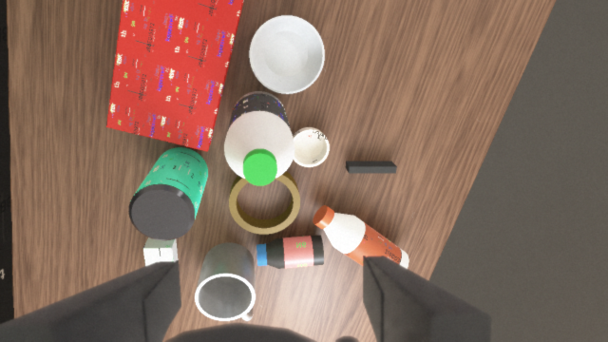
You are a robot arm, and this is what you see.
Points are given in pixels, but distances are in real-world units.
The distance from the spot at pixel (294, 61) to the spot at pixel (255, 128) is 15 centimetres.
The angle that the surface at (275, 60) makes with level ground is 0 degrees.
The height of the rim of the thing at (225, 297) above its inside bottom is 7 centimetres.
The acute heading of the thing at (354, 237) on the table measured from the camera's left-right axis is 40 degrees.
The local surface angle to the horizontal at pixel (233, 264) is 89 degrees.
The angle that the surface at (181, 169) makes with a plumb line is 0 degrees.
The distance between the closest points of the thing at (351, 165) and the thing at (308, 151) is 3 centimetres.
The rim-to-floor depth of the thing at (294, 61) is 2 centimetres.
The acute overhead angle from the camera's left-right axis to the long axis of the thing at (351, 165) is 3 degrees.
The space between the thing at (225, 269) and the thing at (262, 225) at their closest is 4 centimetres.
